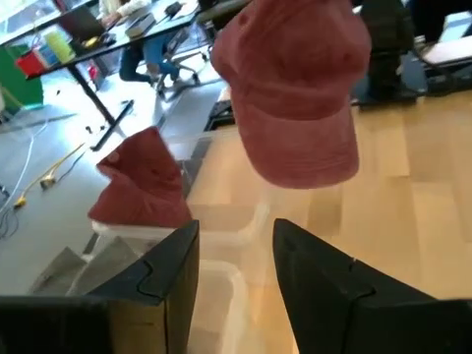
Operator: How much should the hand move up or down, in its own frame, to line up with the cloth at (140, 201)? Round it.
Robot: down: 0.12 metres
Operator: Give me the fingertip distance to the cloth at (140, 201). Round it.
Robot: 0.34 metres
